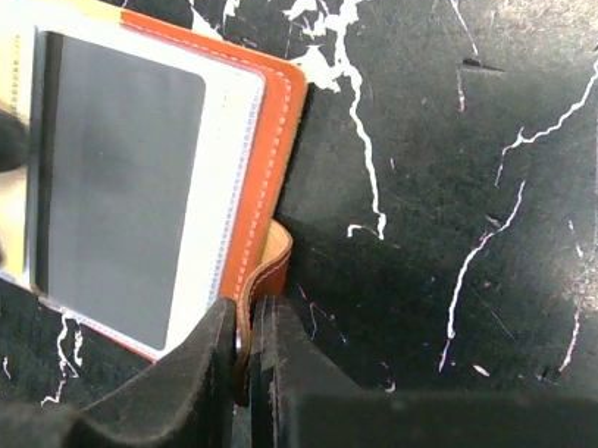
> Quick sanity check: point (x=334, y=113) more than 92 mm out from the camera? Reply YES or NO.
YES
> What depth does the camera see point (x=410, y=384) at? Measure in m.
0.159 m
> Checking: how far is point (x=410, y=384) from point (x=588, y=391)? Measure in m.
0.044 m
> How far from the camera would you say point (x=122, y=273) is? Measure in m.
0.175 m
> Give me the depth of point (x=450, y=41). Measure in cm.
13.8 cm
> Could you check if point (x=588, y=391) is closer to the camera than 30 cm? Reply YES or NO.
YES
